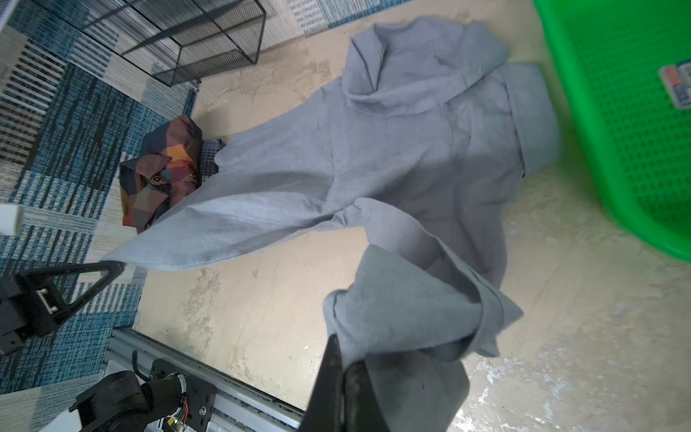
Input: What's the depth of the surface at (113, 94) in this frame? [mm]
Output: Around 633 mm.
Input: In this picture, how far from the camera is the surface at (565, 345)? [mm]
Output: Around 267 mm.
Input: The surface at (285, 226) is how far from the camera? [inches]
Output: Around 15.6 in.
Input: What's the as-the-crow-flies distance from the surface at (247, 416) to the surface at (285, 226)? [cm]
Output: Around 31.2 cm.
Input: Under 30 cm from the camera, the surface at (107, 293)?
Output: No.
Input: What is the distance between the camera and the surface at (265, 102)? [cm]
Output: Around 59.3 cm.
